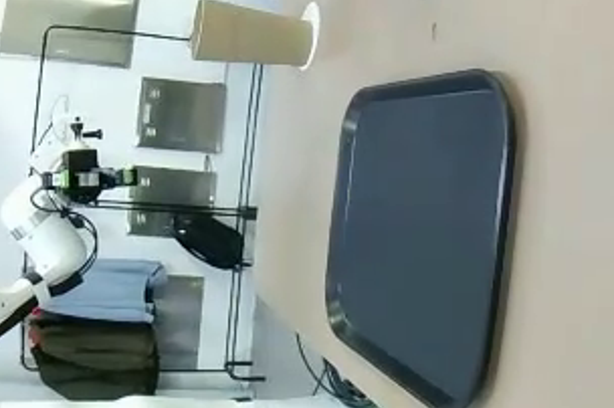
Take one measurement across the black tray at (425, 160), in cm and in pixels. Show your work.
Actual size ≈ 26.2 cm
Edge pixels: (404, 385), (433, 77)
Size in the image = √((433 − 404)² + (385 − 77)²) = 309 px
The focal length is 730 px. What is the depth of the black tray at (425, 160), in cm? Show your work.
Depth = focal length × actual size ÷ size in the image = 730 × 26.2 ÷ 309 = 61.9 cm
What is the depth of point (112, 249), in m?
4.159
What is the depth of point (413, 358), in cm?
63.1
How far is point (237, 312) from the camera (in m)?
4.504
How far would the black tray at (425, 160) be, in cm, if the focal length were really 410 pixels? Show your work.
Depth = focal length × actual size ÷ size in the image = 410 × 26.2 ÷ 309 = 34.8 cm
